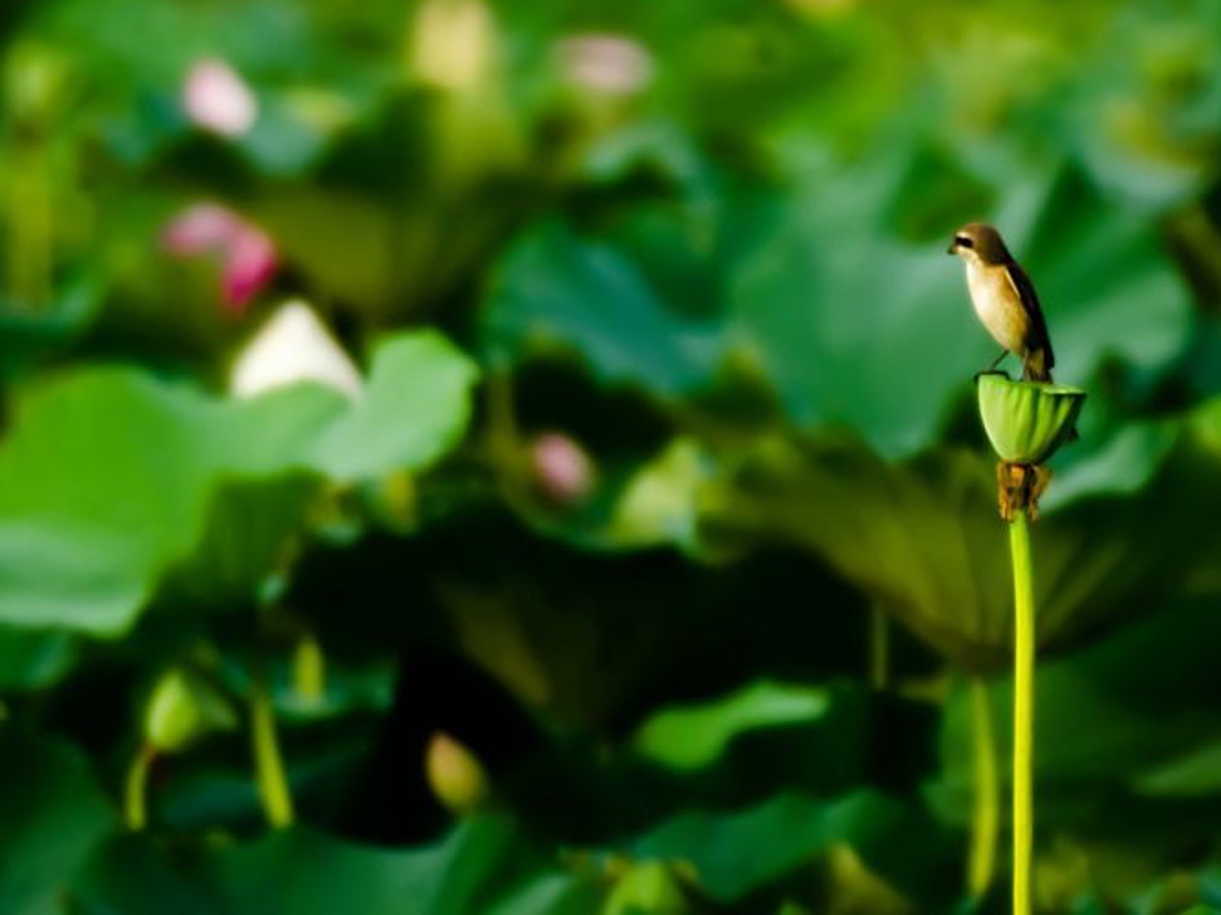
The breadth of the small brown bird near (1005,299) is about 5 cm.
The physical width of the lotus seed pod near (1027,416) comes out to 8 cm.
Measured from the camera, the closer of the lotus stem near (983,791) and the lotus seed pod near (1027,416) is the lotus seed pod.
